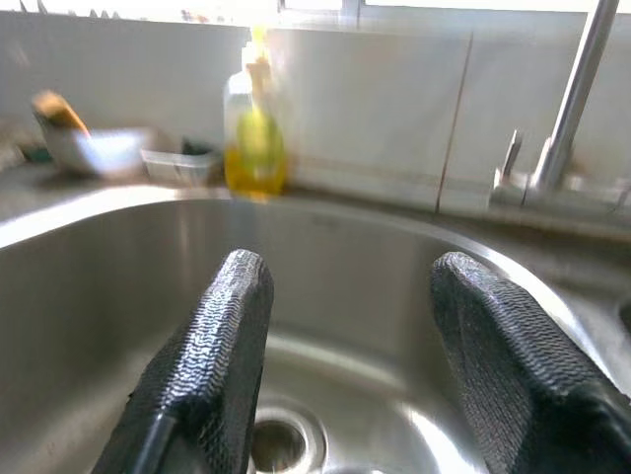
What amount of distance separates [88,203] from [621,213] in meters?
0.465

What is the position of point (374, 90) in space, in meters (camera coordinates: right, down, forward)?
(0.063, -0.154, 0.430)

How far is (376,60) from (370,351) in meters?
0.321

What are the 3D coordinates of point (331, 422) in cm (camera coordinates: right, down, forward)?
(1.7, 19.8, 41.5)

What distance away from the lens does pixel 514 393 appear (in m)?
0.062

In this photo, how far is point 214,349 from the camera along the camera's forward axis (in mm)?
62

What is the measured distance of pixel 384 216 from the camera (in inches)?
16.87

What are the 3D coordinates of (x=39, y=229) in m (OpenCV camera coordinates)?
(-0.229, -0.003, 0.329)

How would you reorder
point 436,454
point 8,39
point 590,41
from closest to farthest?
1. point 590,41
2. point 436,454
3. point 8,39

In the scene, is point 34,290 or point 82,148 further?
point 82,148

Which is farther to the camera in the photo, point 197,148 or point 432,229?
point 197,148

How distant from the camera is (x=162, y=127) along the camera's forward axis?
1.705ft

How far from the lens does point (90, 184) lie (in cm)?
43.7

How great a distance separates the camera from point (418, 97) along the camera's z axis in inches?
16.53

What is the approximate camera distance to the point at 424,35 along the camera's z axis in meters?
0.400

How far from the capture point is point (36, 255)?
327 mm

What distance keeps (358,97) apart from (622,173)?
0.895 ft

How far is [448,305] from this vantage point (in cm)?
9.3

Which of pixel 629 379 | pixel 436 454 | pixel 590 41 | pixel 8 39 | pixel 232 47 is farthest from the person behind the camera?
pixel 8 39

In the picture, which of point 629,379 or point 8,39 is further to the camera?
point 8,39

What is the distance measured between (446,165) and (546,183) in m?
0.130

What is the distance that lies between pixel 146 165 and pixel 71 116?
9.1 cm

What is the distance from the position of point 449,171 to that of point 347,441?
30.2cm
